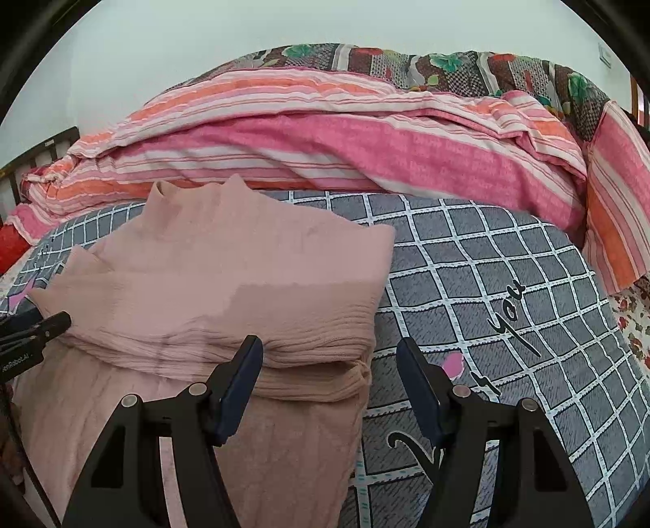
For the spot at (294, 340) versus the spot at (451, 229), the deeper object is the spot at (451, 229).
Behind the spot at (386, 323), at a greater camera distance, sits the spot at (197, 107), by 92 millimeters.
Between the spot at (439, 231) and the spot at (141, 291), the one that comes first in depth is the spot at (141, 291).
The estimated depth of the spot at (522, 380) from the camera is 120 millimeters.
